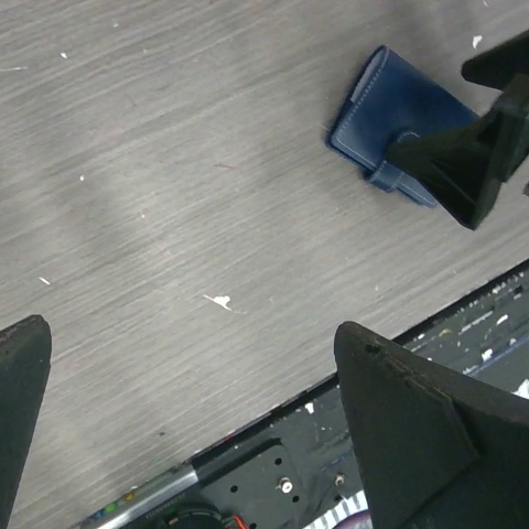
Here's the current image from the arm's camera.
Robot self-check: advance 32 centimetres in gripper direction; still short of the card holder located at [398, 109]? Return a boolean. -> False
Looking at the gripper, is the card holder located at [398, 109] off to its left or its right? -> Right
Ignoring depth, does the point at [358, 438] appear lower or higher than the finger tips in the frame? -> Lower
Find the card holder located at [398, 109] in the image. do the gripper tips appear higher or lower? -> Lower
